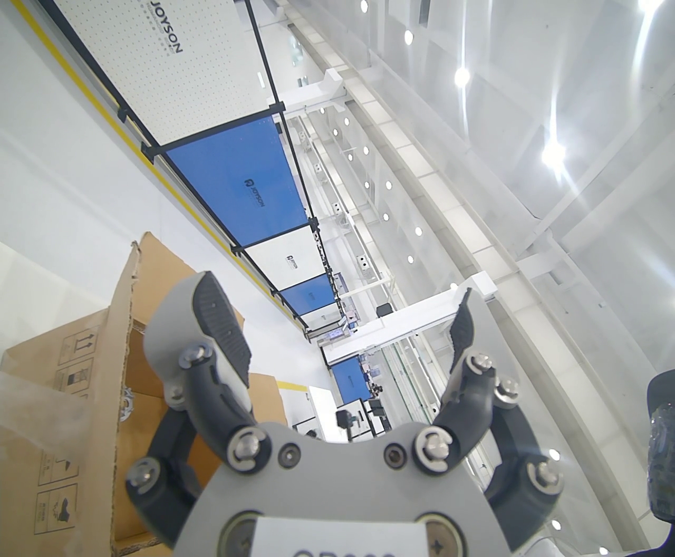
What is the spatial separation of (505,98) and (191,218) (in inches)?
209.47

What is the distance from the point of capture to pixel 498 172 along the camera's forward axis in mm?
4911

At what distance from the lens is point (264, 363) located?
9.385ft

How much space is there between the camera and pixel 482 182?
514.5cm

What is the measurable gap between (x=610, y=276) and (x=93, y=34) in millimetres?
6381

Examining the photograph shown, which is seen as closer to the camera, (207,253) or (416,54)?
(207,253)

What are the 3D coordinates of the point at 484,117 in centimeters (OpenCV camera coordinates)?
(269.4, -310.1, 467.7)

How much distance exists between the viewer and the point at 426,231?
21.117 ft

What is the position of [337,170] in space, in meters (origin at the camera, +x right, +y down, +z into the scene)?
(-0.203, -3.443, 7.951)

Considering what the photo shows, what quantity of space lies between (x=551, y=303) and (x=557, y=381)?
146.5 centimetres

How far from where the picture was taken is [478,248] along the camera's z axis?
5.334 metres

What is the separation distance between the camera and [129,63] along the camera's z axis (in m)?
1.449

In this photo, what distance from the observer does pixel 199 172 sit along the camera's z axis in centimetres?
220.3

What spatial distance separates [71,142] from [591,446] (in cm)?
761.6

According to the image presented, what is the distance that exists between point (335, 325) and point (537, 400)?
456.6 centimetres

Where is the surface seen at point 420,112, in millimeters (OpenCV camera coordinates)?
(1800, -3965, 5888)

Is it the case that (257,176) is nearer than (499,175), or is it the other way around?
(257,176)

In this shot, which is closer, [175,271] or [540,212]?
[175,271]

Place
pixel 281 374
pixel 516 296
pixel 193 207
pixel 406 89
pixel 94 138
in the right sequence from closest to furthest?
pixel 94 138 → pixel 193 207 → pixel 281 374 → pixel 516 296 → pixel 406 89

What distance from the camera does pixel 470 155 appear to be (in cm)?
516.8

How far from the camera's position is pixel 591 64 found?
2882mm

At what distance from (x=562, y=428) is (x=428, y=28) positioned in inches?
337.95

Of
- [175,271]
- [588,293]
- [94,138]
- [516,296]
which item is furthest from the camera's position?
[516,296]
